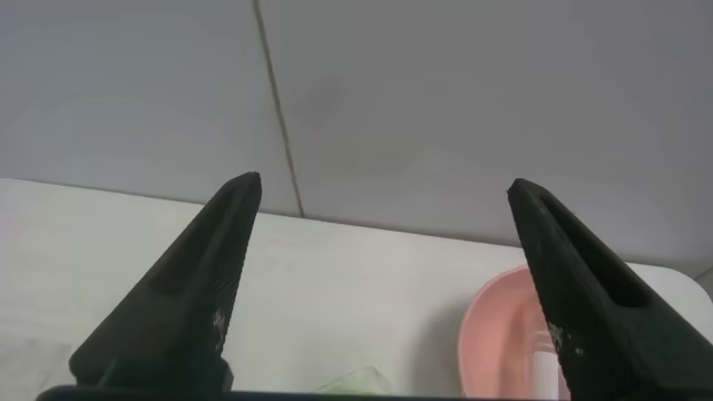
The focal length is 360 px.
How far does the camera sit from the bowl at <502, 333>? Use mm. Answer: 283
Compare the depth of the spot at pixel <588, 166> and the spot at pixel <489, 242>; which is closer to the camera? Answer: spot at pixel <588, 166>
Is it the case that the spot at pixel <597, 136> lies farther from the camera than the spot at pixel <367, 314>? Answer: No.
which is deeper the spot at pixel <372, 56> or the spot at pixel <451, 165> Answer: spot at pixel <451, 165>
